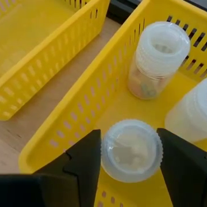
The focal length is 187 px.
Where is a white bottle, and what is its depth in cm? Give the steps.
Location: (132, 151)
Endpoints: (131, 119), (131, 182)
Size in the image = 182 − 119 = 63 px
Physical size ≈ 2.9 cm
Distance from the camera = focal length × physical size / size in the image = 187 × 2.9 / 63 = 8.6 cm
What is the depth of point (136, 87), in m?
0.153
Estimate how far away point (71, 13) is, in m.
0.194
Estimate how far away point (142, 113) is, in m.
0.163
